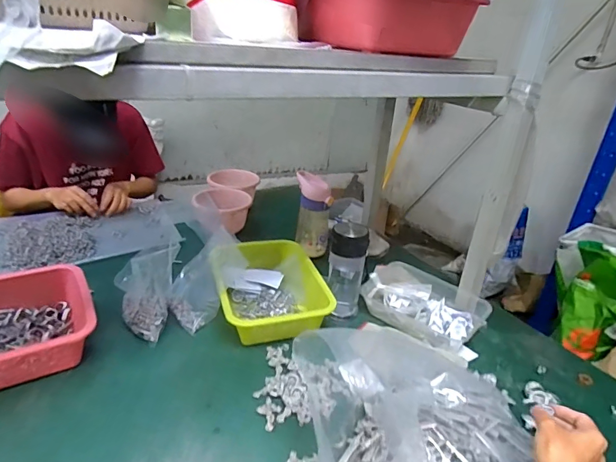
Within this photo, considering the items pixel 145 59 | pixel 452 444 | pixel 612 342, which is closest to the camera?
pixel 145 59

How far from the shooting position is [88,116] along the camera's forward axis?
3.780 ft

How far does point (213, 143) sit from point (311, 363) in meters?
1.681

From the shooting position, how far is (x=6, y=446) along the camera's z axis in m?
0.516

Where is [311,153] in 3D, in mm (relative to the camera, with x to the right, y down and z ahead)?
(21, -463, 2470)

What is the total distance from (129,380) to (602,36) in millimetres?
2363

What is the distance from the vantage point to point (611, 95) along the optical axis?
186.5 cm

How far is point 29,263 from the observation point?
2.834ft

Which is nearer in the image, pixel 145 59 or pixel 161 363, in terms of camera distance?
pixel 145 59

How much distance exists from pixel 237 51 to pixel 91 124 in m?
0.906

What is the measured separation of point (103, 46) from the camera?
0.327 m

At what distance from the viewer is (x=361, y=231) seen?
74.4 centimetres

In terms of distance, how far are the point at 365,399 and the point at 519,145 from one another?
476mm

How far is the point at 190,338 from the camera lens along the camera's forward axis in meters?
0.720

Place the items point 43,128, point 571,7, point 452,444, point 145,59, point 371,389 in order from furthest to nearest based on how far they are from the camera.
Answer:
1. point 571,7
2. point 43,128
3. point 371,389
4. point 452,444
5. point 145,59

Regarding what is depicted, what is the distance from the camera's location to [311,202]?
3.120 feet

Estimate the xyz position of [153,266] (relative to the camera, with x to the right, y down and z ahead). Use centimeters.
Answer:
(-26.0, 6.0, 69.6)

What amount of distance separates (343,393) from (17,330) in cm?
53.8

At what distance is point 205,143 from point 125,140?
2.896ft

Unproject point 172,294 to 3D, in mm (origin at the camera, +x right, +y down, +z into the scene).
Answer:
(-257, 121, 786)

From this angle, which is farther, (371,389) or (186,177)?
(186,177)

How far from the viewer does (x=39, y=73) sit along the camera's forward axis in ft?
1.071

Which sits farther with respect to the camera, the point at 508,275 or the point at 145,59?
the point at 508,275
